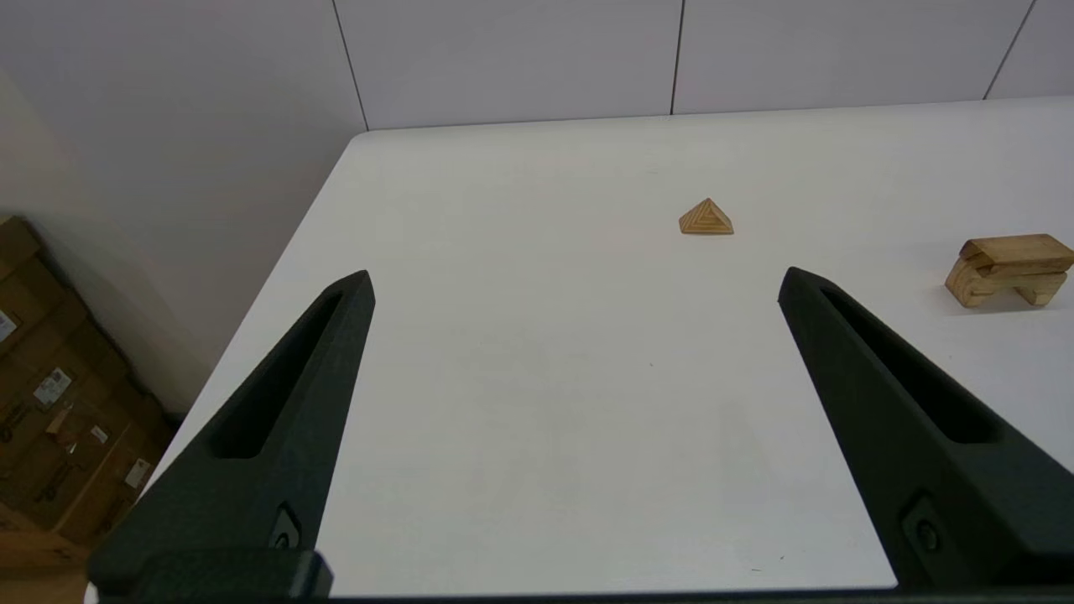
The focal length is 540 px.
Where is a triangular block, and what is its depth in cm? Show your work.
Location: (702, 221)
Endpoints: (682, 216), (726, 216)
Apparent size = 726 - 682 = 44 px
Physical size ≈ 3.9 cm
Distance from the camera = focal length · physical size / apparent size = 540 · 3.9 / 44 = 47.9 cm
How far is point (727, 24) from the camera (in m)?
0.627
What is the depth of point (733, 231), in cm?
50.0
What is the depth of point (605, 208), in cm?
53.9
